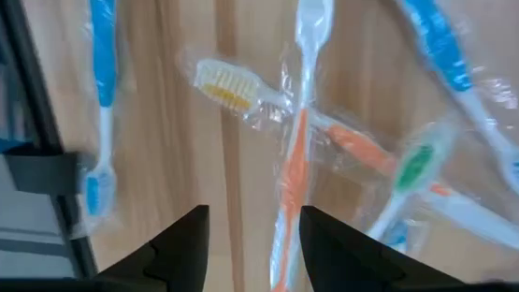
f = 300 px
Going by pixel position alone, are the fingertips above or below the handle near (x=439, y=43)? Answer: Below.
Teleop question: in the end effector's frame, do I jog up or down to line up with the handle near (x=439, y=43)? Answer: Up.
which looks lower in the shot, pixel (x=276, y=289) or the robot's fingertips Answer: Pixel (x=276, y=289).
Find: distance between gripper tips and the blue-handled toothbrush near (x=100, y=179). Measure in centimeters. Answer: Around 9.9 centimeters.
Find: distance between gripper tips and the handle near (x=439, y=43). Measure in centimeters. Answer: Around 9.9 centimeters.
